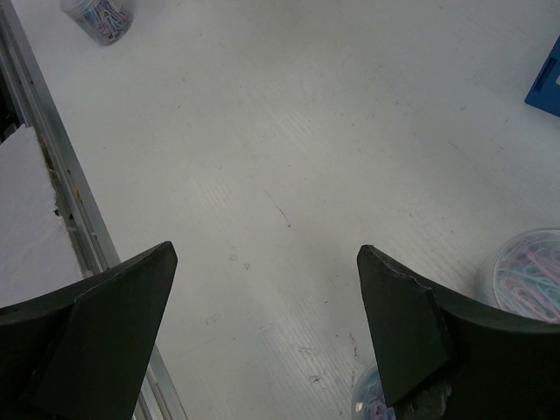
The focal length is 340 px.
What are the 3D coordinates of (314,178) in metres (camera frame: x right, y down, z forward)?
(0.028, -0.030, 0.283)

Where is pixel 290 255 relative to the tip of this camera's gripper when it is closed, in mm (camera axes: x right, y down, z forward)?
(14, 16, 123)

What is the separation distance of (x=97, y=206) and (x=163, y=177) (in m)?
0.087

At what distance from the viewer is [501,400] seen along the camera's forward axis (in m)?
0.059

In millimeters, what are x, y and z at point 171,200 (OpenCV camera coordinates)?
(-104, -14, 330)

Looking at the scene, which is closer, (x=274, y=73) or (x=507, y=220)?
(x=507, y=220)

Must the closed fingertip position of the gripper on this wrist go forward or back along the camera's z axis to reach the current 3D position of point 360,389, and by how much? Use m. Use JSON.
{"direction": "forward", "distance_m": 0.054}

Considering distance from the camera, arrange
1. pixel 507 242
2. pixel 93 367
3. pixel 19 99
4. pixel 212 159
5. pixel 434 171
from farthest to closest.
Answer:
pixel 19 99 → pixel 212 159 → pixel 434 171 → pixel 507 242 → pixel 93 367

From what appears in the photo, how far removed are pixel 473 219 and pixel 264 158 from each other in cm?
17.2

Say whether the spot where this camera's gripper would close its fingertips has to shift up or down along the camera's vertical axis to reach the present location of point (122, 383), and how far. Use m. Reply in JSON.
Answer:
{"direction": "down", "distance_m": 0.034}

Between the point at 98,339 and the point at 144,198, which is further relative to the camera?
the point at 144,198

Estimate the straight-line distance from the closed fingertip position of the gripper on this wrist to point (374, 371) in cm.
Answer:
11.7

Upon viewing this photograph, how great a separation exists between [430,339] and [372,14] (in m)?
0.313

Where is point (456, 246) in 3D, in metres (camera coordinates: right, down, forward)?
(0.120, 0.021, 0.233)

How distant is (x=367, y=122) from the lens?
0.919 ft

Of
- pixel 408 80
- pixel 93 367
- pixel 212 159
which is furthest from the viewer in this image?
pixel 212 159

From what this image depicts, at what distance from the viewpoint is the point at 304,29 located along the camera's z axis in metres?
0.329

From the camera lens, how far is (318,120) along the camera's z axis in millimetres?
297

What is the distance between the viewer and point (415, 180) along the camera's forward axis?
0.254 meters

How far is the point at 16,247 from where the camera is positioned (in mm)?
389

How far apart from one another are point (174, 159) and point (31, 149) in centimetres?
23.1

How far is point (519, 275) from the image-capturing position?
6.96 inches

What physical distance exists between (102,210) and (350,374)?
29.0 cm

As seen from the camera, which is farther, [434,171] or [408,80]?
[408,80]

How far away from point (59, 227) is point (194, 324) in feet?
0.667

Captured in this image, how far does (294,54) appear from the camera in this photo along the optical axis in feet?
1.066

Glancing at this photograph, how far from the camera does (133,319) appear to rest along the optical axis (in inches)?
4.29
